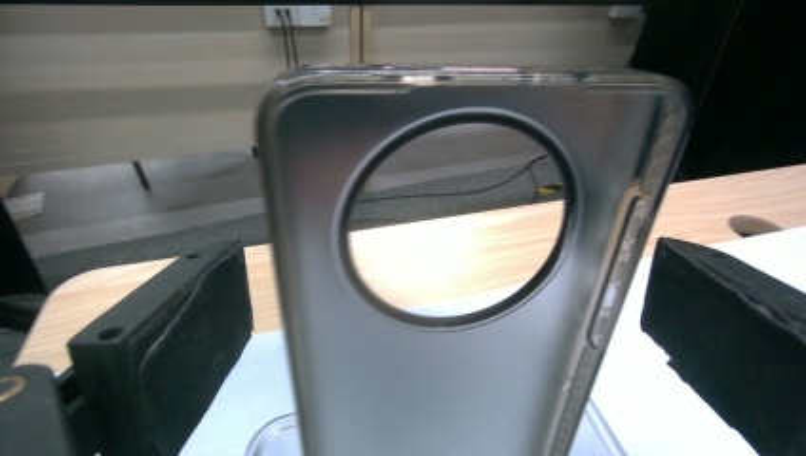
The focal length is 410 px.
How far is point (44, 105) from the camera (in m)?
1.018
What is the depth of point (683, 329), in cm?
8.0
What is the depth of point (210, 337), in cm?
7.5
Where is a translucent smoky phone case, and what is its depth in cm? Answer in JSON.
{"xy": [466, 384], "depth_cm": 10.6}
